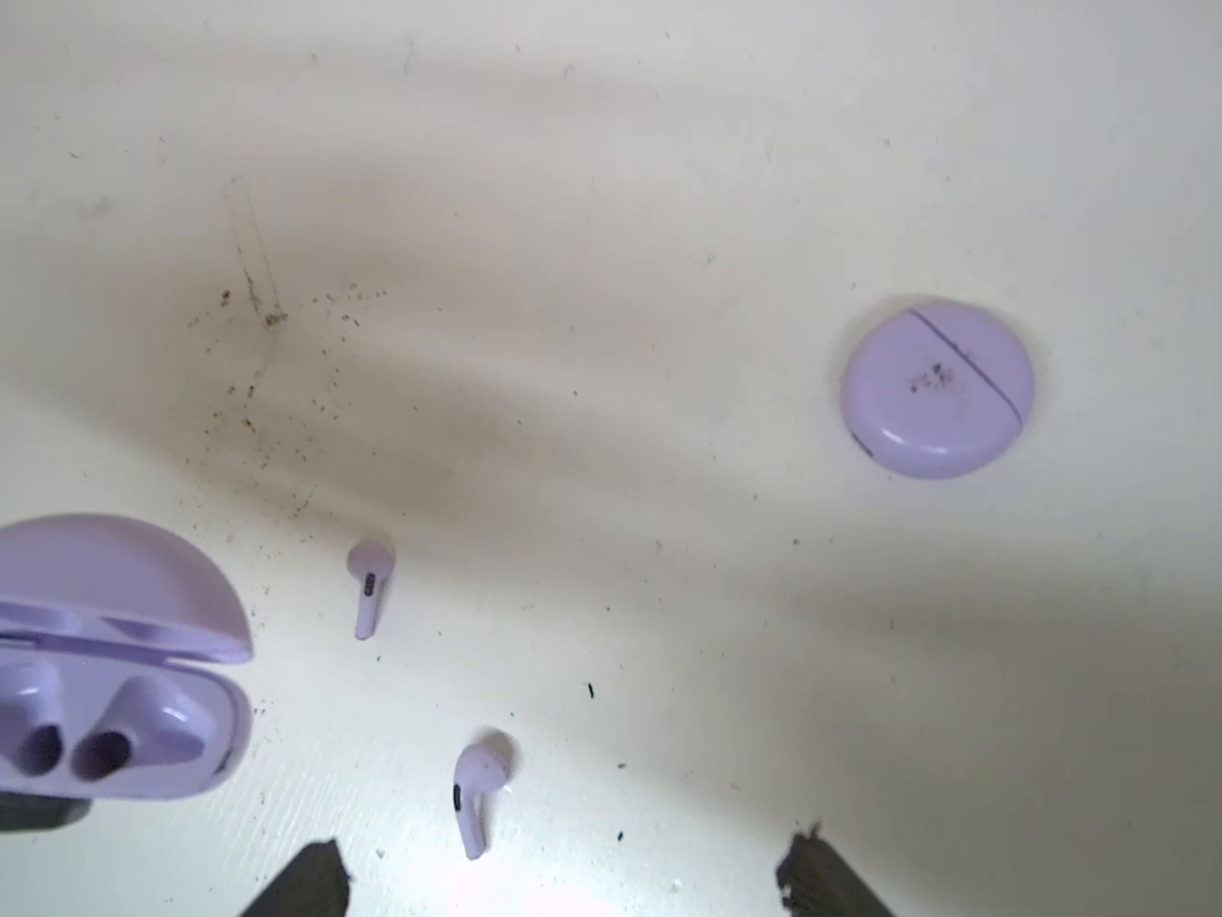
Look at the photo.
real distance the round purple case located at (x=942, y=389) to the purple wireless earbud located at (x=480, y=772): 17.3cm
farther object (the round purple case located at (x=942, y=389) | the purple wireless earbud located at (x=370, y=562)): the purple wireless earbud
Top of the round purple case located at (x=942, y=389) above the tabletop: 2.1cm
